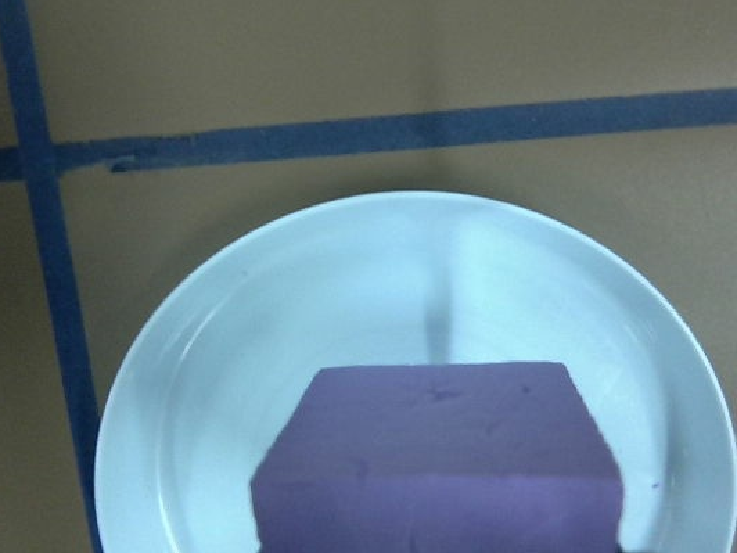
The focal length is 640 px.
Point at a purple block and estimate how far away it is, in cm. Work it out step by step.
Location: (424, 491)
Endpoints: (251, 490), (622, 490)
Apparent span = 622 - 251 = 371 px
Physical span ≈ 6.0 cm
Depth = focal length × physical span / apparent span = 640 × 6.0 / 371 = 10.4 cm
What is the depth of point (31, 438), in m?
0.210
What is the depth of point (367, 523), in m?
0.104
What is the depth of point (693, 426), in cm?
19.3
